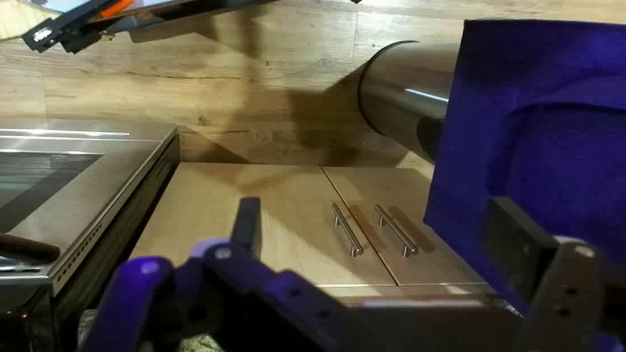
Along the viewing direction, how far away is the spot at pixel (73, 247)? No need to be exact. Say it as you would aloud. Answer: Four hundred fifty-six millimetres.
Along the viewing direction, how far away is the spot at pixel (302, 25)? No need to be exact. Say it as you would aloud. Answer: One thousand one hundred seventy-nine millimetres.
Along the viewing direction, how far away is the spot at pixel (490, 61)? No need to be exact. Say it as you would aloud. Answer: Five hundred forty-five millimetres.
